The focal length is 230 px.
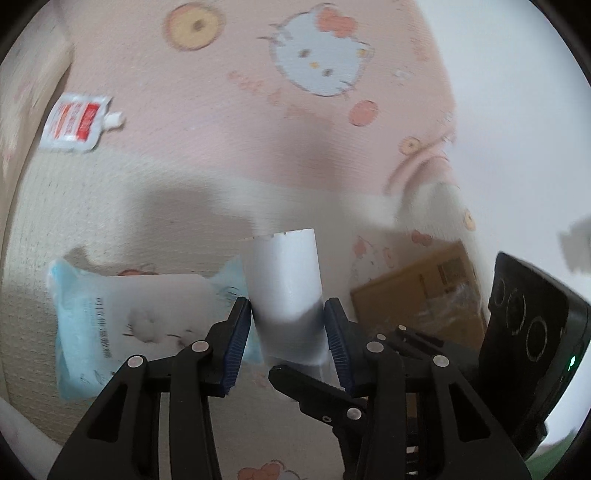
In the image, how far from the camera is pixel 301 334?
114mm

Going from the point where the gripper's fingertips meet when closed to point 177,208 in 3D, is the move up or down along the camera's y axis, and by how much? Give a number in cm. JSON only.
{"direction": "up", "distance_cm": 7.3}

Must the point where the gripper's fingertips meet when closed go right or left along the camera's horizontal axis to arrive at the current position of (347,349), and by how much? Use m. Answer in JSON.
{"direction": "right", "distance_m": 0.021}

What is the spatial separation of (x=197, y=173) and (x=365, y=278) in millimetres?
331

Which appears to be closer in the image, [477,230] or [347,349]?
[347,349]

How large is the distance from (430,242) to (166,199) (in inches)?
22.50

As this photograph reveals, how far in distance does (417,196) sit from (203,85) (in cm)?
54.1

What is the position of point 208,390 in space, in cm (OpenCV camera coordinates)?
(-2.9, 5.0, 6.4)

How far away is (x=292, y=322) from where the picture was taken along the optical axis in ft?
0.369

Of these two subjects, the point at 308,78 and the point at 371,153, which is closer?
the point at 308,78

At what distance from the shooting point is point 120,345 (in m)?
0.096

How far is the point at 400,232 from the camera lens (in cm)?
55.7

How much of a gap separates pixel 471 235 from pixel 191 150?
0.601 meters

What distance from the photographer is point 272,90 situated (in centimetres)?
26.2

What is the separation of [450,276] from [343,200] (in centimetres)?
27.2

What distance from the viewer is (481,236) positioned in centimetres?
42.9

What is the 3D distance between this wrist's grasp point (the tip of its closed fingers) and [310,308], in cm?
1.9

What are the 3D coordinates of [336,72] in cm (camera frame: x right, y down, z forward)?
(7.2, -28.1, 28.3)

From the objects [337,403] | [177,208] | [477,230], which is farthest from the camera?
[477,230]

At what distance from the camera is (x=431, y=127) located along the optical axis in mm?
466

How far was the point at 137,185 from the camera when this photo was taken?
17.7cm

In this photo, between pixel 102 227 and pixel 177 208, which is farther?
pixel 177 208

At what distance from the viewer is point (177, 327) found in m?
0.127

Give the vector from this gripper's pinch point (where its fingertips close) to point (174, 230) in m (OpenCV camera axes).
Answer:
(-0.109, -0.049, 0.062)

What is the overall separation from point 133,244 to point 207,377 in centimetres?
14.8

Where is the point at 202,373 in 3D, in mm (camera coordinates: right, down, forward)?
(-31, 45, 67)

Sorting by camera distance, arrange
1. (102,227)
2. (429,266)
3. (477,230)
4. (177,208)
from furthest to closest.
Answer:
1. (477,230)
2. (429,266)
3. (177,208)
4. (102,227)
